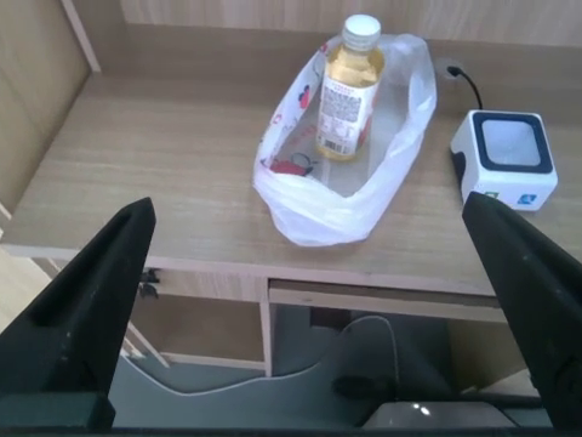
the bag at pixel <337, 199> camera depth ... 398 millimetres
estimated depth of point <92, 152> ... 526 millimetres
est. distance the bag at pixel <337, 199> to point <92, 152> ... 342 millimetres
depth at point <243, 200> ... 492 millimetres
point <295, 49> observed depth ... 681 millimetres
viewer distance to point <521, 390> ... 908 millimetres
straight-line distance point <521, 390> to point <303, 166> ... 761 millimetres
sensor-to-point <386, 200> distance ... 451 millimetres
